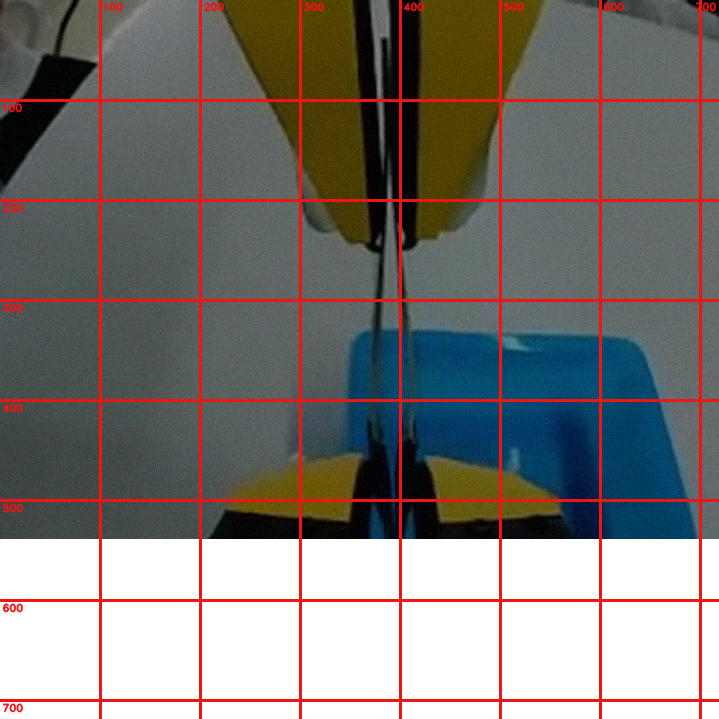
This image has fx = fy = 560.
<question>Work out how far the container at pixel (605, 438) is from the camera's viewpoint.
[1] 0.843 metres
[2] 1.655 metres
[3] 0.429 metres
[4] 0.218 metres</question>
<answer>4</answer>
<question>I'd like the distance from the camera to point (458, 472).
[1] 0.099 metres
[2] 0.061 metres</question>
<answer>1</answer>
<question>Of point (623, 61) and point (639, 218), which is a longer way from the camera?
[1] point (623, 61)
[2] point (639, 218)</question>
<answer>1</answer>
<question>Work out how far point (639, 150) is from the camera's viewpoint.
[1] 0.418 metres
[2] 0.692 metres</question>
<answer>1</answer>
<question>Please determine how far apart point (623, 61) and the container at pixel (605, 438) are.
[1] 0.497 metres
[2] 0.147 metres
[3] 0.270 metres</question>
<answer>1</answer>
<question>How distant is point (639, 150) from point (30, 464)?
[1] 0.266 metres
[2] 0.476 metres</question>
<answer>2</answer>
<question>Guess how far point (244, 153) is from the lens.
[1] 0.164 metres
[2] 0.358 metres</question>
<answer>2</answer>
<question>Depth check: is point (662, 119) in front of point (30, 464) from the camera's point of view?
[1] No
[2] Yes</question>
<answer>1</answer>
